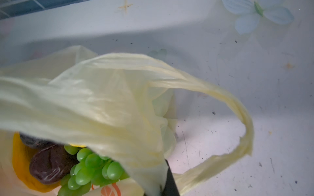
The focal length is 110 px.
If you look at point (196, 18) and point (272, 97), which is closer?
point (272, 97)

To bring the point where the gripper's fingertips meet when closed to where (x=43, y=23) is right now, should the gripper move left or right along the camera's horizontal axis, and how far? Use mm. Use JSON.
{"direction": "left", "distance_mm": 288}

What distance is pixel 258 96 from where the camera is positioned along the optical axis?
0.572ft

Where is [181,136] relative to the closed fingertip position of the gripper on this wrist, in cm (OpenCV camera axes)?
(3.7, 0.2, 8.8)

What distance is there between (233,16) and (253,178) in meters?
0.253

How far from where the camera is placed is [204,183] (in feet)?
0.549

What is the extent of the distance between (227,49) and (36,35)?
43.6 centimetres

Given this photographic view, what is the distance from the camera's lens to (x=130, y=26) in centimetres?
23.2

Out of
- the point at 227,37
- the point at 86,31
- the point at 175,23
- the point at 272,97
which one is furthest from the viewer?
the point at 86,31

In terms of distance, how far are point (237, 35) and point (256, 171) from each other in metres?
0.207

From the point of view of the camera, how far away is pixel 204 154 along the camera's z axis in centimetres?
17.3

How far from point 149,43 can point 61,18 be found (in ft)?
0.788

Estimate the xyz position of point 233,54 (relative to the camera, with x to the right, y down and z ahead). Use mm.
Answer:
(126, -79, 190)

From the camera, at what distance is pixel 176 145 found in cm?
18.2

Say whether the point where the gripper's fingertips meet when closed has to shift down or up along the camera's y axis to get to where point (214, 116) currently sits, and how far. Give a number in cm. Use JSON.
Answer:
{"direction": "up", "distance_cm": 3.0}

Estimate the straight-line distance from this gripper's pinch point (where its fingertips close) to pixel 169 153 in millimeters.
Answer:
91

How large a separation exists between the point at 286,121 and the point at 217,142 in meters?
0.104

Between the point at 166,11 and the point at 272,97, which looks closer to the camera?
the point at 272,97

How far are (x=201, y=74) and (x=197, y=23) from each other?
0.316 feet

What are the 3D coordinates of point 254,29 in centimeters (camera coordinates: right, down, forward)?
(16.3, -11.9, 19.1)

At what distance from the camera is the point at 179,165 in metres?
0.176

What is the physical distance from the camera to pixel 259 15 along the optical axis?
7.59 inches

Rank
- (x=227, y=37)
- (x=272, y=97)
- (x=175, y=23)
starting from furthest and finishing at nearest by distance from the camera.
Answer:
1. (x=175, y=23)
2. (x=227, y=37)
3. (x=272, y=97)

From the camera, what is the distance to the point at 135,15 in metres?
0.234

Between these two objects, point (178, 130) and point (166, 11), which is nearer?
point (178, 130)

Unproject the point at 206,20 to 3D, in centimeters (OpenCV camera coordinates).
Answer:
(8.8, -14.4, 20.7)

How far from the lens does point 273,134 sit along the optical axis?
0.164m
